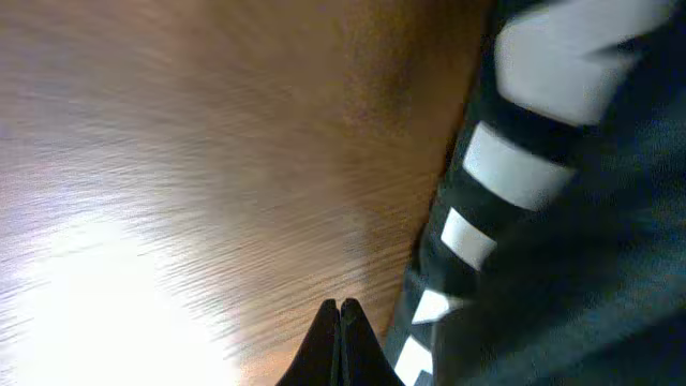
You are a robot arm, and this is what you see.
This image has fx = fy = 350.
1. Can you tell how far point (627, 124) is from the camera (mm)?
98 mm
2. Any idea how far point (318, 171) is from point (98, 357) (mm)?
120 mm
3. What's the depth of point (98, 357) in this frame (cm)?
14.1 cm
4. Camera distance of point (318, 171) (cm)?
12.0 cm
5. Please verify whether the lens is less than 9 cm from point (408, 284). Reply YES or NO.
NO
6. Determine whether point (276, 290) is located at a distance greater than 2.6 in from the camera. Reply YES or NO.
YES
